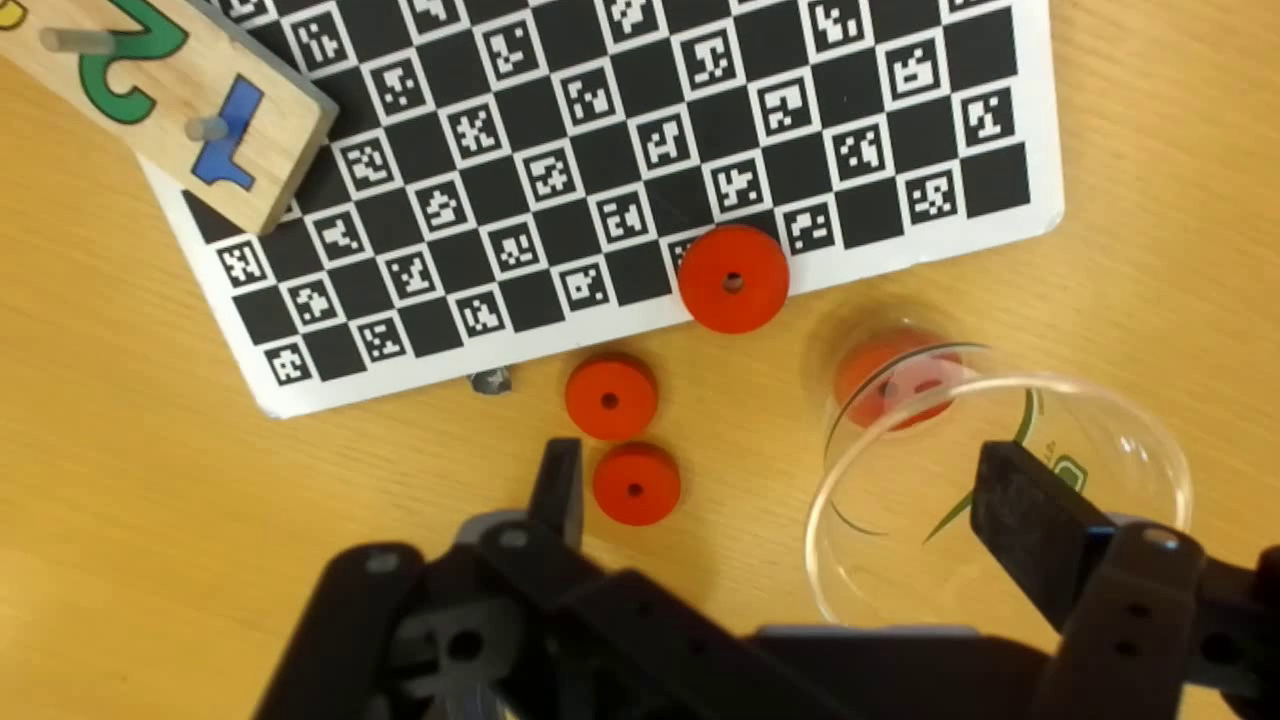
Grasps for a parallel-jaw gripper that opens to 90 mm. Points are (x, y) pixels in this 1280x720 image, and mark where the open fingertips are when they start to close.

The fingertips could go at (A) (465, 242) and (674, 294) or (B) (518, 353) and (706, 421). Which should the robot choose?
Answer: B

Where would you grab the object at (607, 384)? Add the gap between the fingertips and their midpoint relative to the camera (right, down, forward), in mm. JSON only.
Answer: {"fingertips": [[541, 375], [683, 406]], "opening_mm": 59, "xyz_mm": [-12, 11, 296]}

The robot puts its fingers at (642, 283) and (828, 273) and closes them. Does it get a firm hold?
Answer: Yes

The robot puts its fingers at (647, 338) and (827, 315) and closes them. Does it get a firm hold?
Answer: No

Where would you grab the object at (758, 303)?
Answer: [[650, 288], [820, 264]]

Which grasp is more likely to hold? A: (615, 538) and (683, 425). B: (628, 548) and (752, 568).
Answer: A

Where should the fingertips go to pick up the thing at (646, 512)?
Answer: [[574, 471], [705, 487]]

